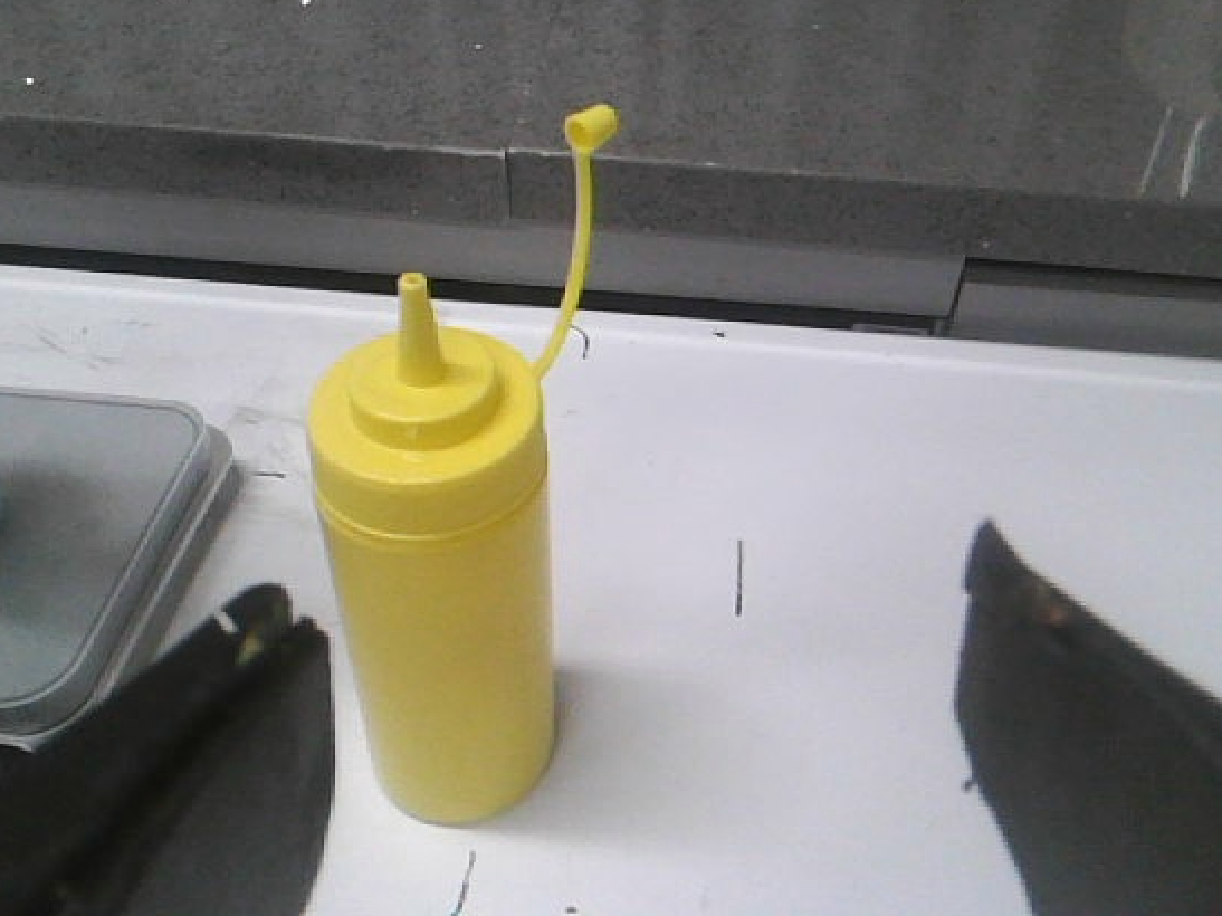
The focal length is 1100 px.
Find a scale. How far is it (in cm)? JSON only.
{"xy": [23, 635], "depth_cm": 36.9}
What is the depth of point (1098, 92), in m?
0.568
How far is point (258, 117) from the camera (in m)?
0.529
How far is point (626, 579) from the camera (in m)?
0.440
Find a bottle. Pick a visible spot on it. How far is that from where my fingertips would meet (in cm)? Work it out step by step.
Where the fingertips would meet: at (642, 656), depth ≈ 11.7 cm
Bottle: at (425, 418), depth ≈ 26.4 cm
Ahead = object depth − fingertip depth = 26.4 − 11.7 = 14.7 cm
Right of the fingertips ≈ -4.8 cm
Down from the fingertips ≈ -1.6 cm
Straight-line distance = √(ahead² + right² + down²) = √(14.7² + (-4.8)² + (-1.6)²) = 15.5 cm
